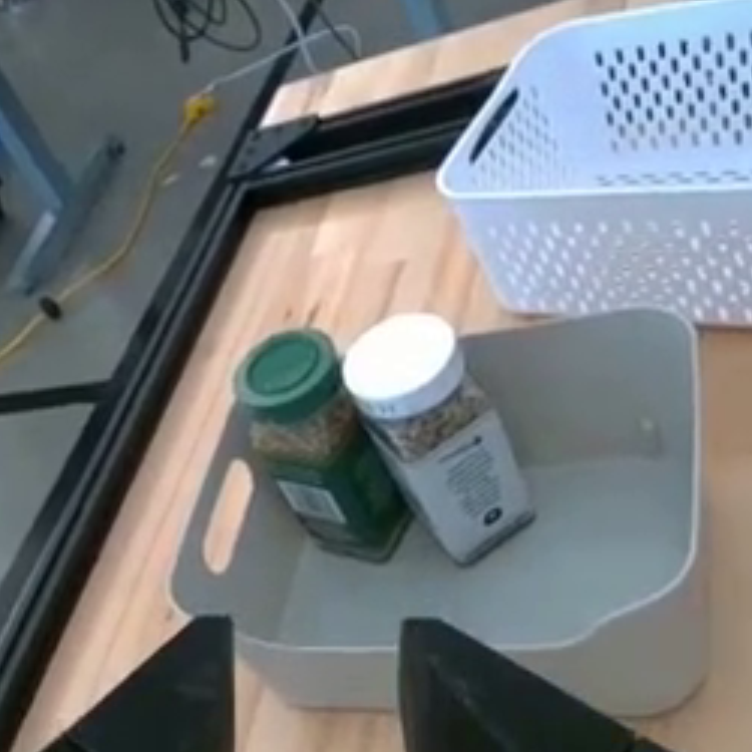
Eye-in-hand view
(1) Does the white-capped jar at [422, 401] measure less than 20 mm from side to side? (yes/no)
Solution: no
